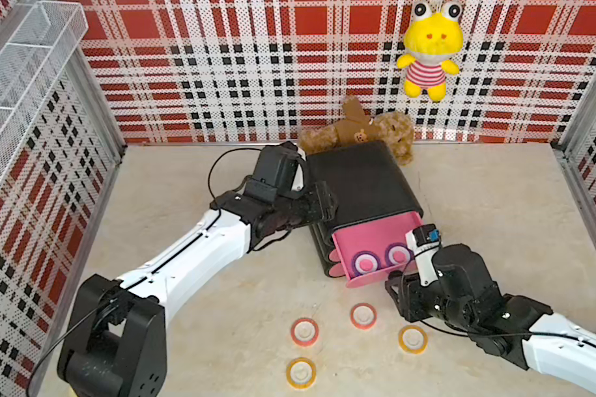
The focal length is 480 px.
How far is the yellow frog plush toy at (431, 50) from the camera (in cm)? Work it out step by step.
Actual size ≈ 10.8 cm
Edges: (404, 46), (458, 53)
Size in pixels = sqrt((458 - 404)^2 + (53 - 46)^2) = 54 px
Distance from the camera = focal length * actual size / size in pixels = 480 * 10.8 / 54 = 96.0 cm
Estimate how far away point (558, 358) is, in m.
0.55
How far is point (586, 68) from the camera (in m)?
1.11
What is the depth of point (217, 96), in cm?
118.4
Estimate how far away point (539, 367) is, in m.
0.57
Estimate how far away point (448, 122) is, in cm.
126.1
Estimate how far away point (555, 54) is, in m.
1.09
